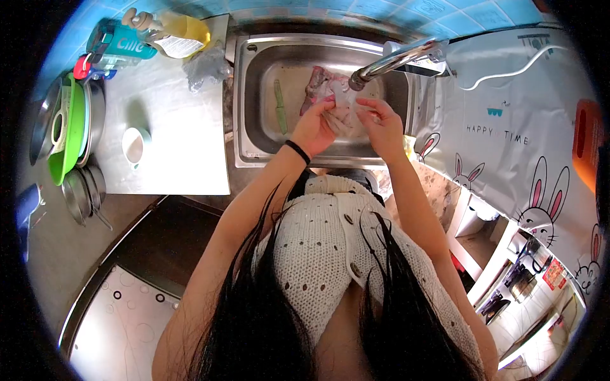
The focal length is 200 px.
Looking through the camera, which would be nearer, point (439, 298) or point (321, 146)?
point (439, 298)

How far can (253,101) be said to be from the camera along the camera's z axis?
587 mm

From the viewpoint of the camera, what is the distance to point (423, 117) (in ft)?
1.77

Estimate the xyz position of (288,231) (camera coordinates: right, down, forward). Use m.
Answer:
(-0.030, 0.047, 0.218)

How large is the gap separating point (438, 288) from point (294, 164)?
0.28 m

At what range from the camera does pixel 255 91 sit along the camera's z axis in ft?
1.91

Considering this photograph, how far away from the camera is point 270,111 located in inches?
23.55

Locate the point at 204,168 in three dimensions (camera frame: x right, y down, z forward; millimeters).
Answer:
(-290, -57, 457)

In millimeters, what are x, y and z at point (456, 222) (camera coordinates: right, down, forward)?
(1457, 333, 1573)

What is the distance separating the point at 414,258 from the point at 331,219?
114 millimetres

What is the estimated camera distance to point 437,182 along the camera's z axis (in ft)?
4.96

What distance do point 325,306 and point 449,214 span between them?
2009 mm

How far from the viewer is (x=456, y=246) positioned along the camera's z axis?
4.977 feet

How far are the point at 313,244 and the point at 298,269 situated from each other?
0.107 feet

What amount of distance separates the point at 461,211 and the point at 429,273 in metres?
1.87

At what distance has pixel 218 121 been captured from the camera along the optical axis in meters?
0.42

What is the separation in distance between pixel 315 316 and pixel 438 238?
0.27m

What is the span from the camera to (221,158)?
0.46 metres

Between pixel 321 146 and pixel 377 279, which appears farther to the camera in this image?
pixel 321 146

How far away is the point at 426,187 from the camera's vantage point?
145.9 cm
